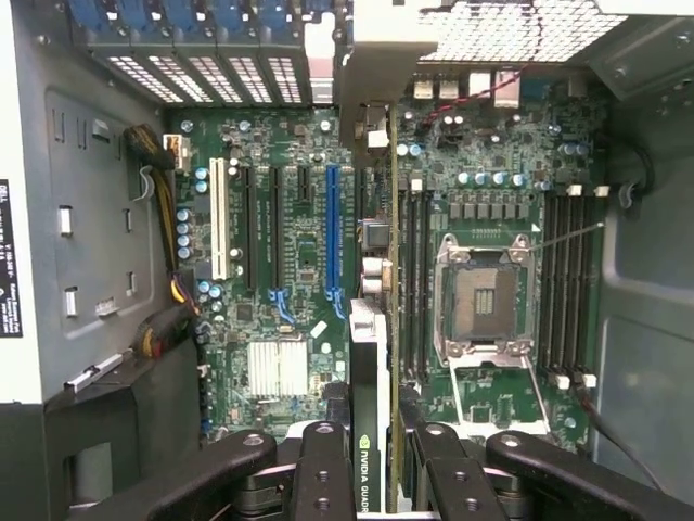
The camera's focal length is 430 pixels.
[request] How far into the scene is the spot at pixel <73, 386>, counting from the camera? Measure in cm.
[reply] It's roughly 19.6 centimetres from the lens.
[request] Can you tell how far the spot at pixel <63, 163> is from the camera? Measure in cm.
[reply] I'd say 19.4 centimetres.
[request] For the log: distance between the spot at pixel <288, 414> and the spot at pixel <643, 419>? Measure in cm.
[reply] Roughly 24.9 centimetres.
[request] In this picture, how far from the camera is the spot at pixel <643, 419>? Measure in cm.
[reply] That's 28.6 centimetres.
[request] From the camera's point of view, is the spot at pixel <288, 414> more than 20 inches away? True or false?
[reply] False.
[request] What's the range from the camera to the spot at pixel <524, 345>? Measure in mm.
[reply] Looks like 329 millimetres.
